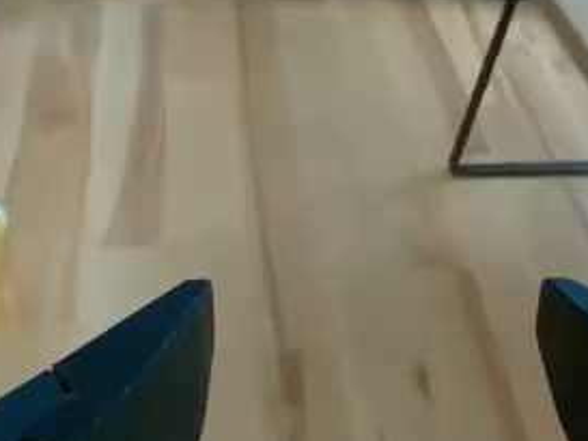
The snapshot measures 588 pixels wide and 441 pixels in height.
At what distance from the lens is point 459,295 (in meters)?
0.394

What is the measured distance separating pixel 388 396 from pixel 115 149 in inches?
8.56

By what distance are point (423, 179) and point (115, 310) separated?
0.209 m

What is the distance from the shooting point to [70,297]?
0.359 m

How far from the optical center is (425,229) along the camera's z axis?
0.422 meters

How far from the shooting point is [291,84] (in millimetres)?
491

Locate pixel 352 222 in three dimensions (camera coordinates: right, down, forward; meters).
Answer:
(0.035, 0.001, 0.417)

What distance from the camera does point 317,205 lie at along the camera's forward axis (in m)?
0.423

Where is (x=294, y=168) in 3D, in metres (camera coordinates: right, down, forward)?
(0.001, -0.033, 0.440)

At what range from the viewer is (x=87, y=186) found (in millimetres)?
407

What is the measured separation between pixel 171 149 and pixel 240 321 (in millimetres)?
128

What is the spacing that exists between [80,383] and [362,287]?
1.058 feet

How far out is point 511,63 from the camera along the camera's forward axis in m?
0.550

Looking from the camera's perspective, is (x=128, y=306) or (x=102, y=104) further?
(x=102, y=104)

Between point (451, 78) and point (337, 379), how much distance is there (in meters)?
0.274

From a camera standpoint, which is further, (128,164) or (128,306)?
(128,164)

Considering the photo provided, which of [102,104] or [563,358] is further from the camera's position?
[102,104]

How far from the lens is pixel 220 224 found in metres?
0.402

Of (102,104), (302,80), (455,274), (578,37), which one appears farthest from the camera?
(302,80)

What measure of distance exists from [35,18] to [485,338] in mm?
373

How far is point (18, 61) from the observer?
1.526 ft

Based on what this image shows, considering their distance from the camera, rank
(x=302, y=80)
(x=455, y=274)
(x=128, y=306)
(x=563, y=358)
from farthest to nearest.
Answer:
1. (x=302, y=80)
2. (x=455, y=274)
3. (x=128, y=306)
4. (x=563, y=358)

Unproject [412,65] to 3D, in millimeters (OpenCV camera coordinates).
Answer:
(91, -119, 528)
